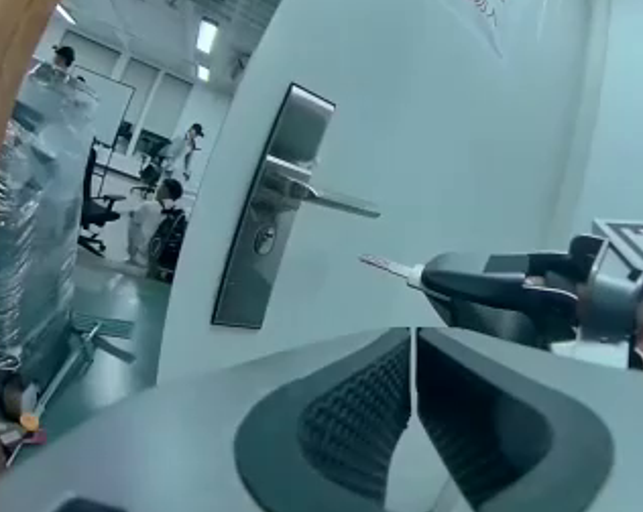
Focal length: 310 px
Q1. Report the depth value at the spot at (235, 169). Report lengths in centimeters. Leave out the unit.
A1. 38.9

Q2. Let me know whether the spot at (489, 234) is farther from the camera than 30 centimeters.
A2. yes

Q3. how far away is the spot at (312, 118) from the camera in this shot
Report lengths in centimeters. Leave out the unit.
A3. 39.7

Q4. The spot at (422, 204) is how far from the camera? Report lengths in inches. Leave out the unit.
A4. 20.7

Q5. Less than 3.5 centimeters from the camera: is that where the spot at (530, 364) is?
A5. no

